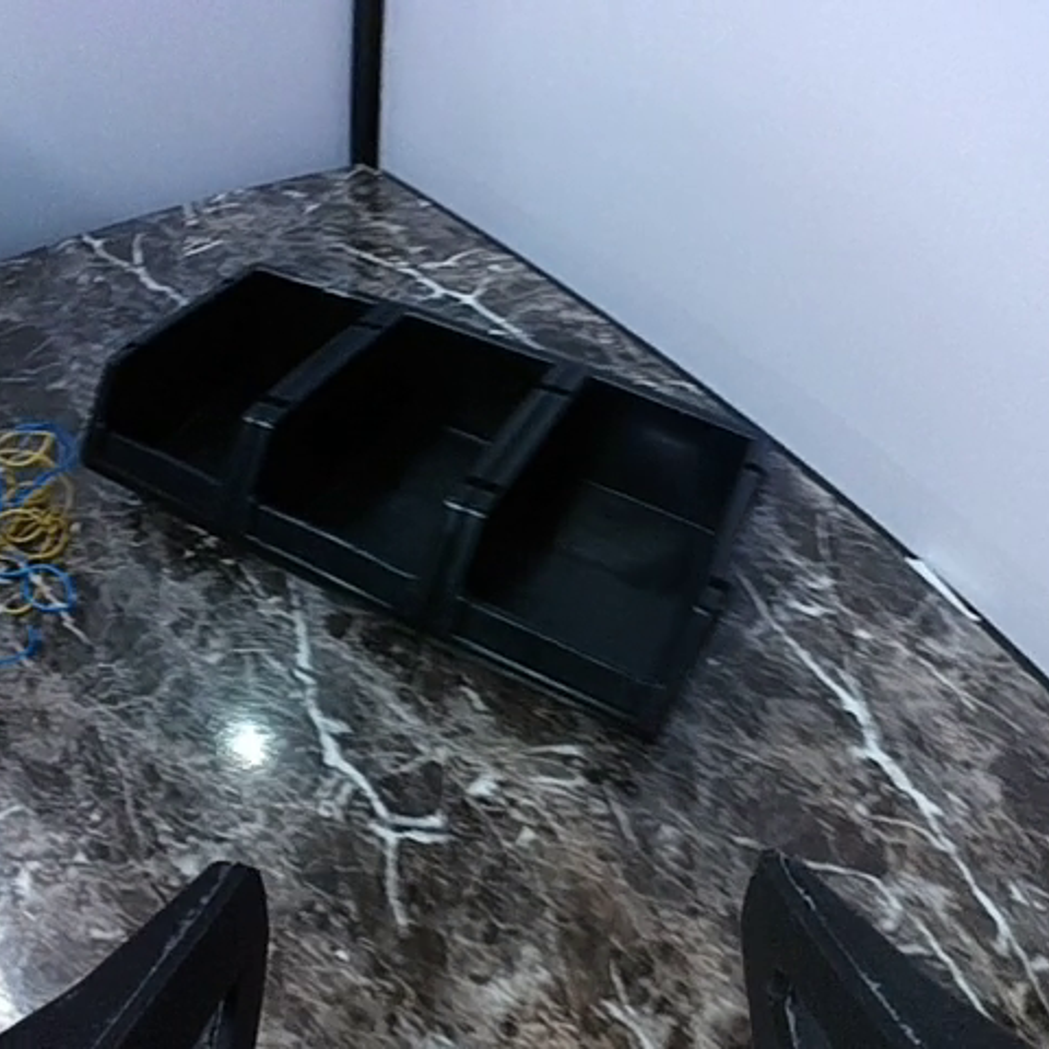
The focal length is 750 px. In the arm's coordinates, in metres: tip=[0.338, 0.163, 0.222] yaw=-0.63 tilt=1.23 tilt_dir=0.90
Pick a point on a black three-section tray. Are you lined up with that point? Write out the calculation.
Black three-section tray: at (567, 658)
Going straight down, the gripper lands at: (438, 1042)
Offset right in the picture ≈ 0.048 m
Offset up in the picture ≈ 0.161 m
Picture right, in the arm's axes = (cos(yaw), sin(yaw)) = (cos(-0.63), sin(-0.63)) = (0.808, -0.589)
Picture up, in the arm's axes = (-sin(yaw), cos(yaw)) = (0.589, 0.808)
Move = offset right × picture right + offset up × picture up = 0.048 × (0.808, -0.589) + 0.161 × (0.589, 0.808) = (0.134, 0.102) m
New position = tip + move = (0.338, 0.163) + (0.134, 0.102) = (0.472, 0.265) m
Distance to move = √(0.134² + 0.102²) = 0.168 m
Lined up (within 0.02 m)? 0.168 ≥ 0.02, so no
